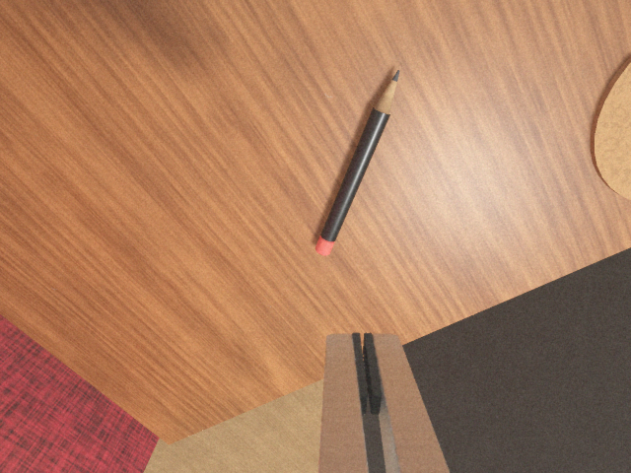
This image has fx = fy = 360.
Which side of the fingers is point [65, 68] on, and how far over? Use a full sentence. Seen from the wrist camera, point [65, 68] is offset from the fingertips by 15.1cm to the left.
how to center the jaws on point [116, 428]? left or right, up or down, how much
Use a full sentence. For the TCP to aim directly at point [116, 428], the required in-plane correction is 21.2cm to the left and 27.7cm down.
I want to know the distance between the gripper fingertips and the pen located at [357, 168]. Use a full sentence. The separation between the fingertips and the pen located at [357, 168] measures 13.2cm.
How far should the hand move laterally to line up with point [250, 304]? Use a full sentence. The lateral offset of point [250, 304] from the gripper fingertips is 6.1cm to the left.
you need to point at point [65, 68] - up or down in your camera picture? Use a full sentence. To face point [65, 68] head-on, the arm should shift in its camera frame up.
